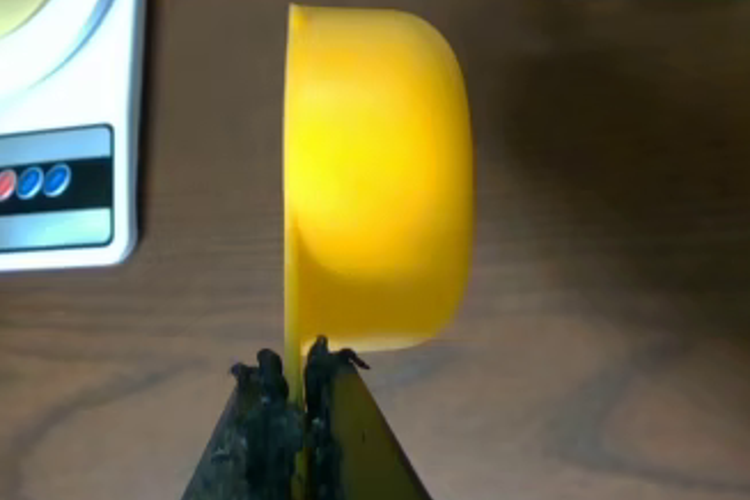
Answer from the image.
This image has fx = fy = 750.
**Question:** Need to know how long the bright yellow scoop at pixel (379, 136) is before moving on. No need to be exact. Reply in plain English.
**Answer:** 2 in.

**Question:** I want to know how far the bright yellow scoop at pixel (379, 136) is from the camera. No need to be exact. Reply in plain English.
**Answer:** Looks like 4 in.

